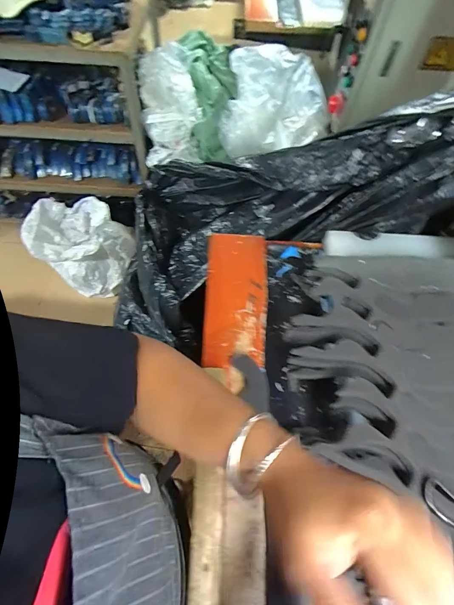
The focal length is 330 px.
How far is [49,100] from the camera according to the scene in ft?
3.87

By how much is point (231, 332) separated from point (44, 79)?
127.2cm

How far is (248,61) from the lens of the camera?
1183 millimetres

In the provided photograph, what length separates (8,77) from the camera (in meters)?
1.11

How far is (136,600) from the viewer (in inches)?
9.37

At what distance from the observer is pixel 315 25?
118.9 cm

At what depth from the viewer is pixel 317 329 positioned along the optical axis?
0.54 m

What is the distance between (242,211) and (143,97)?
88.2 centimetres

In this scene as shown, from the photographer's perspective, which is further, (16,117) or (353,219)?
(16,117)

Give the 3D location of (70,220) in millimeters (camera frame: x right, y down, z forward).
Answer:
(-698, -366, 1490)

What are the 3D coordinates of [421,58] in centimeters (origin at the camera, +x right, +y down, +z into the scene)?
(53.1, -66.5, 91.0)

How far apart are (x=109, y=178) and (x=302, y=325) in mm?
1319

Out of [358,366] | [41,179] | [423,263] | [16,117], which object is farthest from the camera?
[41,179]

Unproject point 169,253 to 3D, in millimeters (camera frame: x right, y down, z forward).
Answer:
(-156, -133, 904)

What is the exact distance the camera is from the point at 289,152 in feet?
2.24

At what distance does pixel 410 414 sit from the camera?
1.496ft

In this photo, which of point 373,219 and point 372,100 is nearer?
point 373,219

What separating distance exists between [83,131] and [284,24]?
32.86 inches

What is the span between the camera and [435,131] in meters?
0.57

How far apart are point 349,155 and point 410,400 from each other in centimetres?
45.4

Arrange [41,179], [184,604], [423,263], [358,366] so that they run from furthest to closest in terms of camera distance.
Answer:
[41,179] > [423,263] > [358,366] > [184,604]

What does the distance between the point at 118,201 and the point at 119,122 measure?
464mm

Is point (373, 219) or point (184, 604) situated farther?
point (373, 219)
